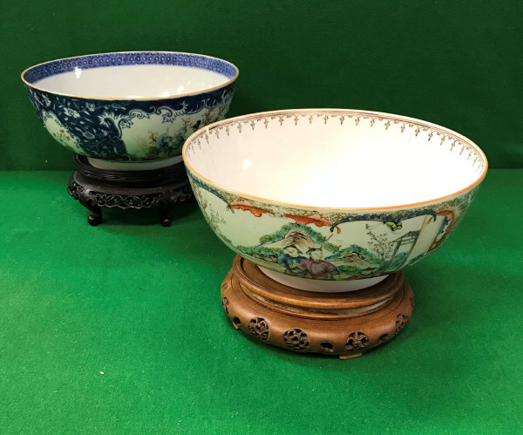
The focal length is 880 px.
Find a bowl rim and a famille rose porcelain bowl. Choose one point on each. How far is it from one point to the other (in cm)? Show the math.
Bowl rim: pixel (322, 113), depth ≈ 90.0 cm
Famille rose porcelain bowl: pixel (332, 193), depth ≈ 89.7 cm
Gap across the image ≈ 8.2 cm
Depth gap = 90.0 - 89.7 = 0.3 cm
Total distance = √(gap across the image² + depth gap²) = √(8.2² + 0.3²) = 8.2 cm
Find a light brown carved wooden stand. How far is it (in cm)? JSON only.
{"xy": [315, 312], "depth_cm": 76.8}
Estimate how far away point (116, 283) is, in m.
0.88
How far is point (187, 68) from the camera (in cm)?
109.6
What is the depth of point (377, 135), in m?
0.89
